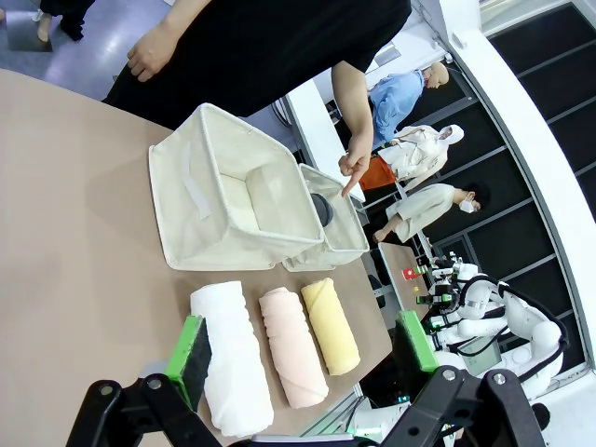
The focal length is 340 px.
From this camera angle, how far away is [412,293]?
2.144 meters

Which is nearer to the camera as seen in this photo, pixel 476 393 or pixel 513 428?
pixel 513 428

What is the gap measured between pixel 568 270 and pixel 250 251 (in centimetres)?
381.5

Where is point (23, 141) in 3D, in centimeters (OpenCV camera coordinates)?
(-34.3, -11.0, 31.4)

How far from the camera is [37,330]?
26.0cm

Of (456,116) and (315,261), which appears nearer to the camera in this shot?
(315,261)

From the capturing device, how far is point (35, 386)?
231 mm

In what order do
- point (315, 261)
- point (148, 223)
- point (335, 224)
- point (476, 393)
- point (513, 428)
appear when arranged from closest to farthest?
point (513, 428) < point (476, 393) < point (148, 223) < point (315, 261) < point (335, 224)

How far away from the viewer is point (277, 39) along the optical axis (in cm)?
56.4

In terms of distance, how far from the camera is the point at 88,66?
1.474 m

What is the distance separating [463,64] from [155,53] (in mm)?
4116

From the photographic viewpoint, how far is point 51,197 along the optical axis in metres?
0.333

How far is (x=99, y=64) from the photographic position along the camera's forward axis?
1552mm

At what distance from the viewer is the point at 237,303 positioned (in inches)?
17.69

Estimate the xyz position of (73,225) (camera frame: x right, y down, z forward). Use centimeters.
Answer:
(-27.2, -0.4, 34.9)

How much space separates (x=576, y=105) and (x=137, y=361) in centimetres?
443.2

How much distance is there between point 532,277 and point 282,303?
3752 millimetres

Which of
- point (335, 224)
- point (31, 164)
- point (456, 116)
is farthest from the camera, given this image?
point (456, 116)

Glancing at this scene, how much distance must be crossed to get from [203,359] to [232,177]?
0.602 metres

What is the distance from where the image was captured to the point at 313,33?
0.576m

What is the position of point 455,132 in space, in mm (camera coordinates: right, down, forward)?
(1552, -942, 2970)

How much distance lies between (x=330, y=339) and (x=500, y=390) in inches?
25.26

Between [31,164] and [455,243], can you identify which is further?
[455,243]
